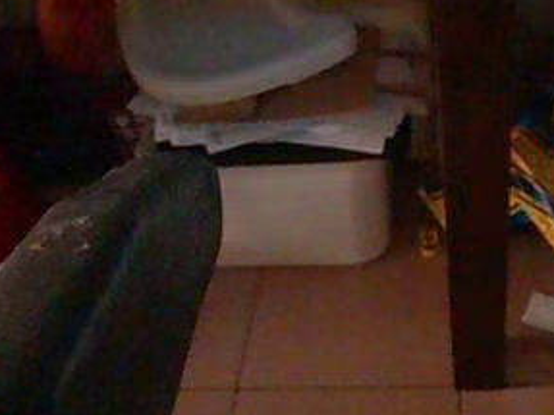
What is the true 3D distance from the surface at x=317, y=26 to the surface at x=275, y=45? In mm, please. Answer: 63
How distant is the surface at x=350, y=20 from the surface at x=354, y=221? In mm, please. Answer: 266
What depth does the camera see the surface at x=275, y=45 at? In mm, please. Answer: 1009
